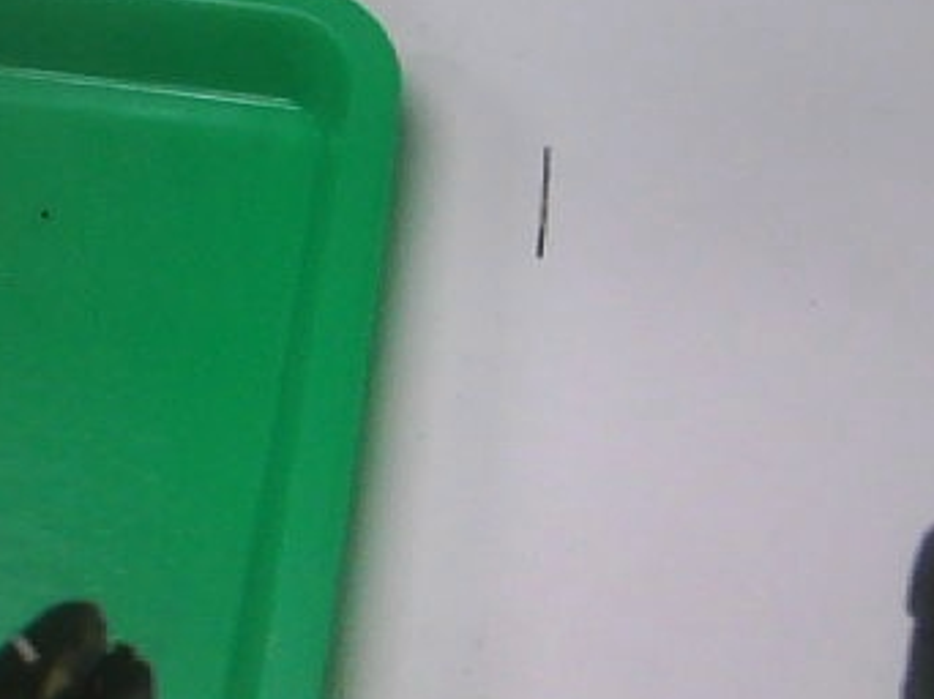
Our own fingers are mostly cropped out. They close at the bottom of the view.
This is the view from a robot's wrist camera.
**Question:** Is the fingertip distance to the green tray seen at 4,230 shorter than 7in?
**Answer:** no

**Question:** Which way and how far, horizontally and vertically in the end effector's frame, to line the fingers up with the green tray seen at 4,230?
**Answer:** left by 5.4in, then down by 1.3in

